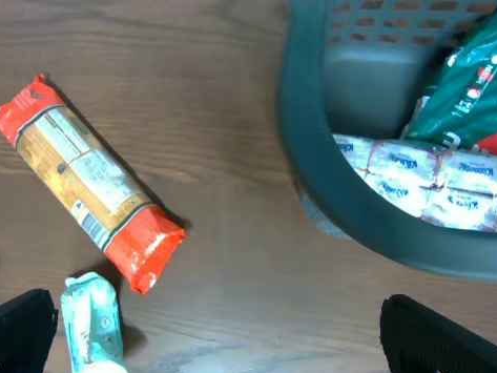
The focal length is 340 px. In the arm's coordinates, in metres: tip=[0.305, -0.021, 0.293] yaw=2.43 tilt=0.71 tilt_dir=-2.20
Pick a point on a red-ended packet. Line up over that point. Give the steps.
Red-ended packet: pixel (127, 226)
Going straight down, the gripper lands at: (233, 286)
Gap right in the picture: about -0.115 m
Gap up in the picture: about 0.063 m
Picture right, in the arm's axes = (cos(yaw), sin(yaw)) = (cos(2.43), sin(2.43)) = (-0.757, 0.653)
Picture up, in the arm's axes = (-sin(yaw), cos(yaw)) = (-0.653, -0.757)
Move = gap right * picture right + gap up * picture up = -0.115 * (-0.757, 0.653) + 0.063 * (-0.653, -0.757) = (0.046, -0.123) m
Goal = tip + move = (0.305, -0.021) + (0.046, -0.123) = (0.351, -0.144) m
Distance to move = sqrt(0.046^2 + (-0.123)^2) = 0.131 m
Lined up before moving (within 0.02 m)? 0.131 >= 0.02, so no
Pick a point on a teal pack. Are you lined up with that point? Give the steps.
Teal pack: pixel (484, 103)
Going straight down, the gripper lands at: (233, 286)
Gap right in the picture: about 0.229 m
Gap up in the picture: about 0.162 m
Picture right, in the arm's axes = (cos(yaw), sin(yaw)) = (cos(2.43), sin(2.43)) = (-0.757, 0.653)
Picture up, in the arm's axes = (-sin(yaw), cos(yaw)) = (-0.653, -0.757)
Move = gap right * picture right + gap up * picture up = 0.229 * (-0.757, 0.653) + 0.162 * (-0.653, -0.757) = (-0.279, 0.027) m
Goal = tip + move = (0.305, -0.021) + (-0.279, 0.027) = (0.026, 0.006) m
Distance to move = sqrt((-0.279)^2 + 0.027^2) = 0.280 m
Lined up (within 0.02 m)? 0.280 >= 0.02, so no
